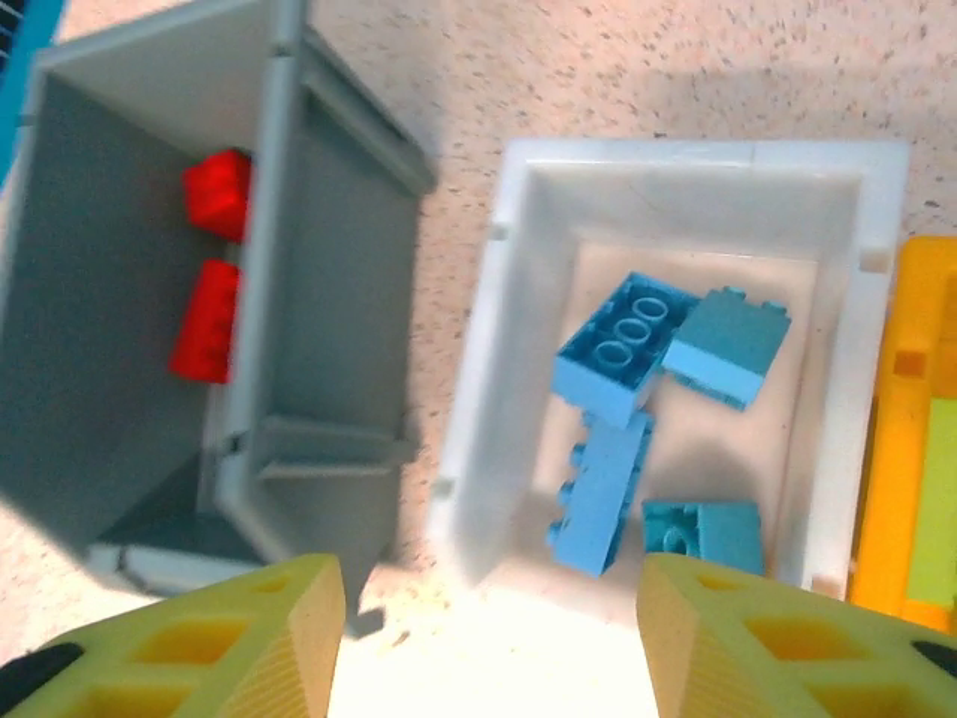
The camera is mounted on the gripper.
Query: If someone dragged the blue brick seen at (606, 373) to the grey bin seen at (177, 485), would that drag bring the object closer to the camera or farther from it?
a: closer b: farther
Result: b
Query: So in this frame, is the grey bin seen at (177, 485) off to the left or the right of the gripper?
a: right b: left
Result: b
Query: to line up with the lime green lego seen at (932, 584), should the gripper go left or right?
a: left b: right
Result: b
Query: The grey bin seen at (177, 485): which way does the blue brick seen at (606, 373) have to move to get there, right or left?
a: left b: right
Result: a
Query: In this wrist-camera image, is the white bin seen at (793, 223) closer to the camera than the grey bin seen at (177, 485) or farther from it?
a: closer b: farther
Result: a
